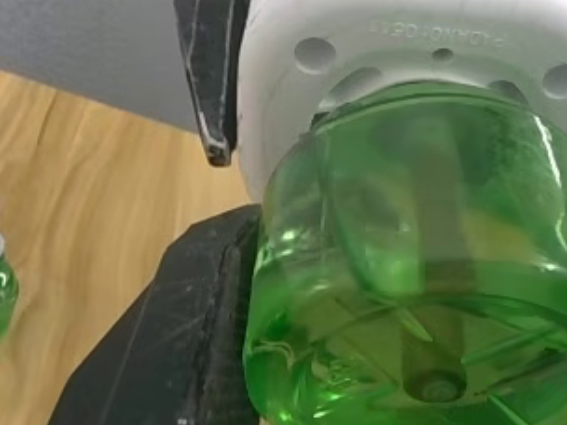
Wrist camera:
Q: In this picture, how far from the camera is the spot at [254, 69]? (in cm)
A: Looks like 9.6 cm.
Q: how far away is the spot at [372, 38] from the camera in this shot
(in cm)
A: The depth is 8.9 cm.
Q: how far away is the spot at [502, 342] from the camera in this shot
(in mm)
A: The spot at [502, 342] sits about 72 mm away.
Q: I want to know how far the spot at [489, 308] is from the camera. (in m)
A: The depth is 0.068 m.
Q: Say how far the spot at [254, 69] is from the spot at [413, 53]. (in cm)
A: They're about 2.1 cm apart.
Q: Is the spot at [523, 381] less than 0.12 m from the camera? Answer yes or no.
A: yes
